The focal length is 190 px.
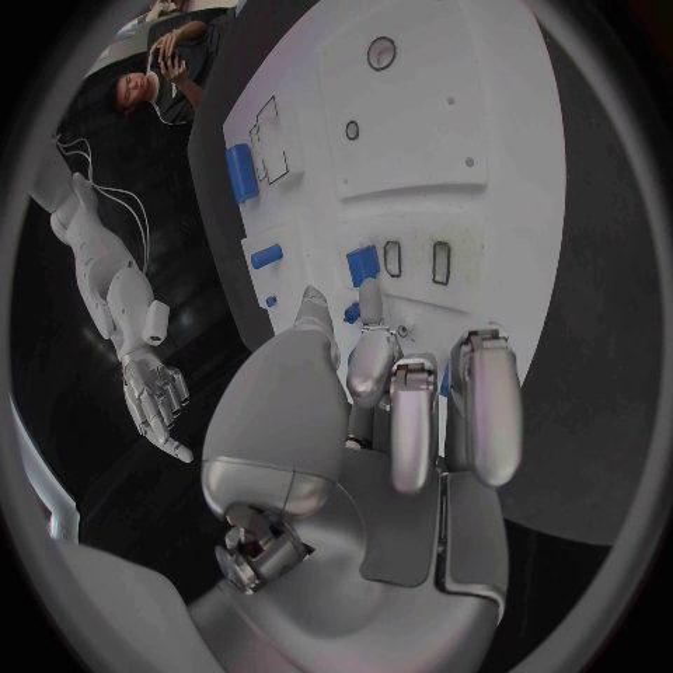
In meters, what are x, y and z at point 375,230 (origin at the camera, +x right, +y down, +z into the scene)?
(0.027, -0.065, 0.136)

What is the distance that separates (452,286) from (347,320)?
0.097 meters

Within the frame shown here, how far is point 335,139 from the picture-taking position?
0.122 meters

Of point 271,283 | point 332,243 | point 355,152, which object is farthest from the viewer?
point 271,283

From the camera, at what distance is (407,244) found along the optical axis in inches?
4.92

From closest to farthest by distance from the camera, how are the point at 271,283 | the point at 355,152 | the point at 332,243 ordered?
the point at 355,152
the point at 332,243
the point at 271,283

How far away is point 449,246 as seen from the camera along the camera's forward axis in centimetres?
10.6

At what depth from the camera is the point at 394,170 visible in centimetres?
10.7

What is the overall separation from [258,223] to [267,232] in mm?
36

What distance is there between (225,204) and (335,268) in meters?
0.278

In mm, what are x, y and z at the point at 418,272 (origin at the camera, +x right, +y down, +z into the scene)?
(57, -38, 128)

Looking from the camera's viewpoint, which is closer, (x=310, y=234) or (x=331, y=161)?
(x=331, y=161)

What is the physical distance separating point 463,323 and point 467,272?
34 mm

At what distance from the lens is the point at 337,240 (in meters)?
0.163

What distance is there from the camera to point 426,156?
3.57 inches

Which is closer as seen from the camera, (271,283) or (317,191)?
(317,191)

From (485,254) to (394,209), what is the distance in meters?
0.069

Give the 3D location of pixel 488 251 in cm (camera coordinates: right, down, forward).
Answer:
(9.5, -4.4, 9.6)

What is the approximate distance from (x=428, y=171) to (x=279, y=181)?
0.464 ft

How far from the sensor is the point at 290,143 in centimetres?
14.1

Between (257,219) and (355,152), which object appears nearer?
(355,152)

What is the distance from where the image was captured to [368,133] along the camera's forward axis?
106mm

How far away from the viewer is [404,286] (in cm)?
14.0
